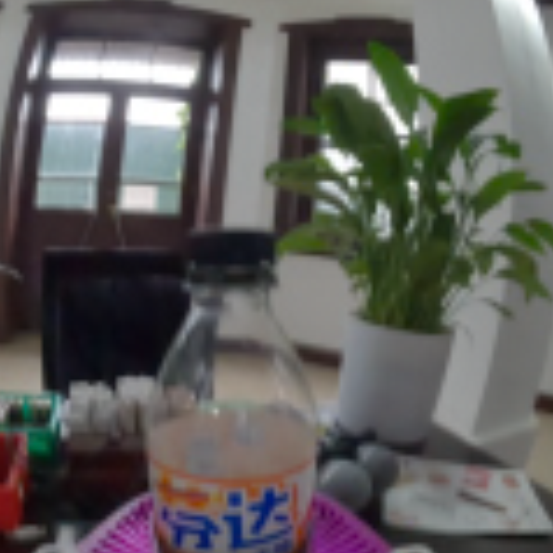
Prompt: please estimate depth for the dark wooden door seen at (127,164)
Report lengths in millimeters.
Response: 3392 mm.

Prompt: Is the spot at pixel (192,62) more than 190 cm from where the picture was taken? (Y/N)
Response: Y.

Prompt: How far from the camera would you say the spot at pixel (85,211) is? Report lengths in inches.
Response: 130.6 in.

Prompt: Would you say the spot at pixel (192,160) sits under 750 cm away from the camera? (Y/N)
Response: Y.

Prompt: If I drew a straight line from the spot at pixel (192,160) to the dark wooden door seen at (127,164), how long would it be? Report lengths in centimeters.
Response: 59.2 cm.

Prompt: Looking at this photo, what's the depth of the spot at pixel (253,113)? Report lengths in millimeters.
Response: 3304 mm.

